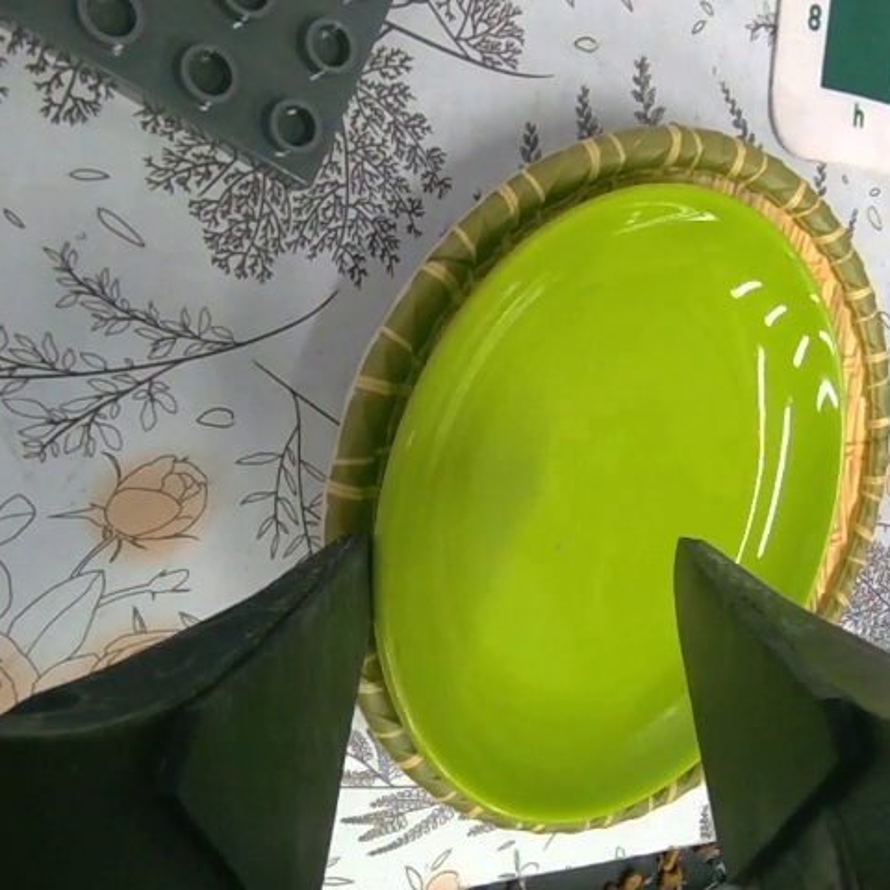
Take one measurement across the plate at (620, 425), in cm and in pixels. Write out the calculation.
Physical span ≈ 14.4 cm
Edges: (424, 755), (785, 237)
Span in the image = √((785 − 424)² + (755 − 237)²) = 631 px
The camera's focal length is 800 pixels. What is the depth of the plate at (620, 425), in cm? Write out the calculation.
Depth = focal length × physical span / span in the image = 800 × 14.4 / 631 = 18.3 cm
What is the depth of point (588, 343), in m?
0.18
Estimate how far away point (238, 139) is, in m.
0.14
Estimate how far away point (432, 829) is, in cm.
21.0
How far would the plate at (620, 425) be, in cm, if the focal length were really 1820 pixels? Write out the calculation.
Depth = focal length × physical span / span in the image = 1820 × 14.4 / 631 = 41.5 cm
